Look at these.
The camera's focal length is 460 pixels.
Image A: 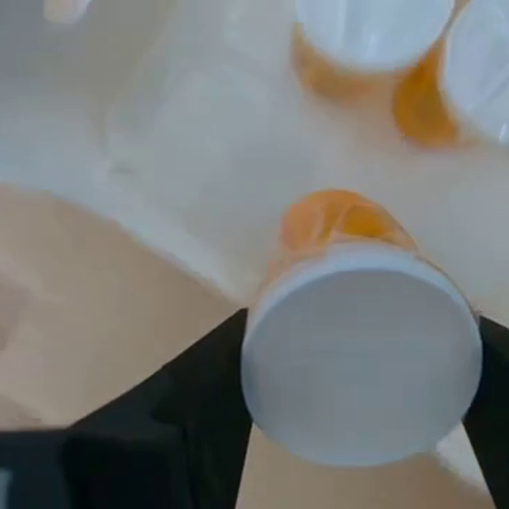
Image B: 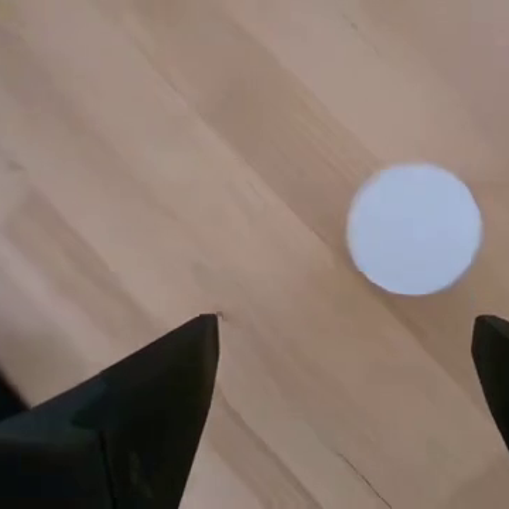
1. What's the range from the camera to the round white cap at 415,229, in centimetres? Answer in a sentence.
It's roughly 15.4 cm from the lens.
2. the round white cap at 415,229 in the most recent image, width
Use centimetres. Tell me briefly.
About 4.5 cm.
